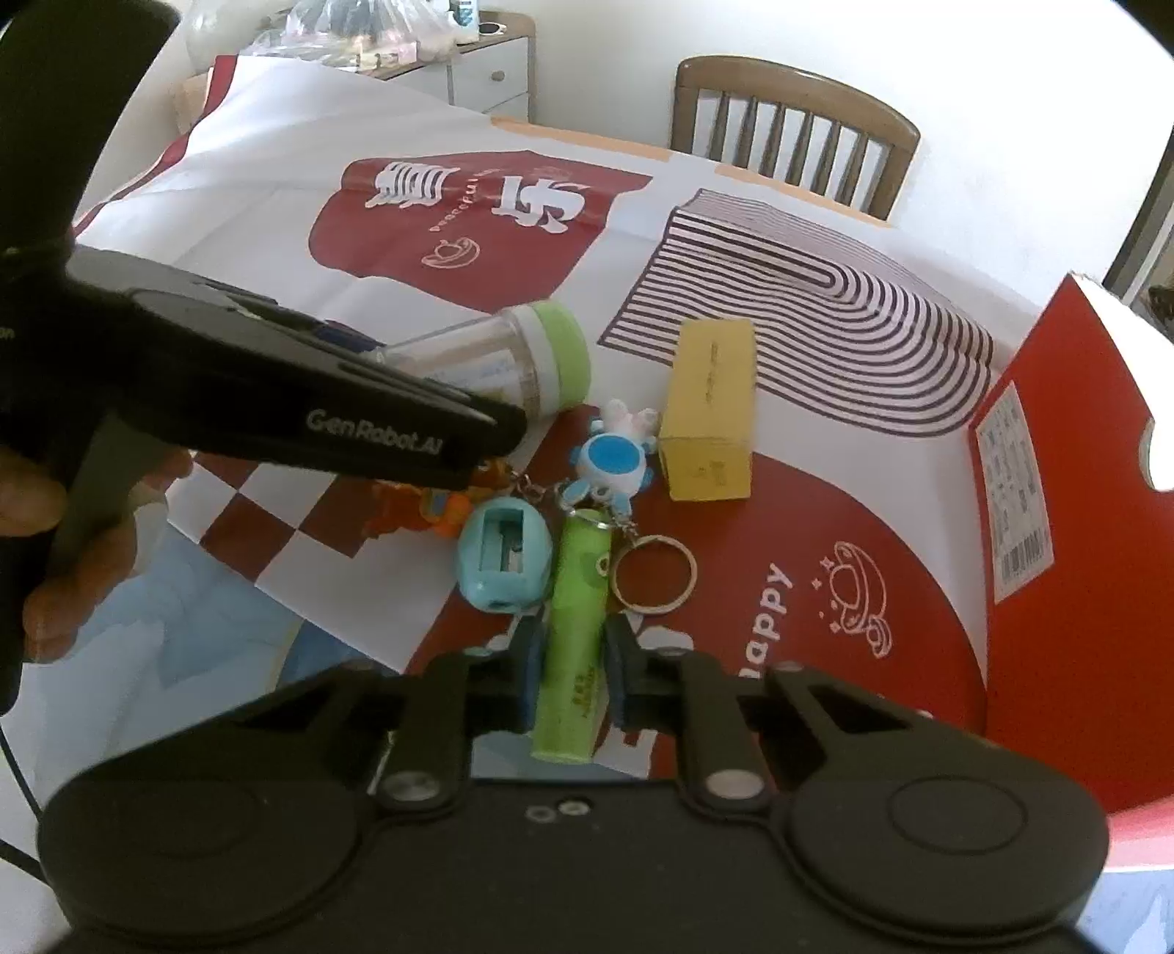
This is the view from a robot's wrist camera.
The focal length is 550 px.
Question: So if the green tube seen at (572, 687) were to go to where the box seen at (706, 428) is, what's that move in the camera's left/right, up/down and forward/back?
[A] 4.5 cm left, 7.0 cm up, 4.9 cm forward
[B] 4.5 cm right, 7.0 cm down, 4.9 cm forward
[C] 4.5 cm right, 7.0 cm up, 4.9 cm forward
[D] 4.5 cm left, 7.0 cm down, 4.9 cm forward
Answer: C

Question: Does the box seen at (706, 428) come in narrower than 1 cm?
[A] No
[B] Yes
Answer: A

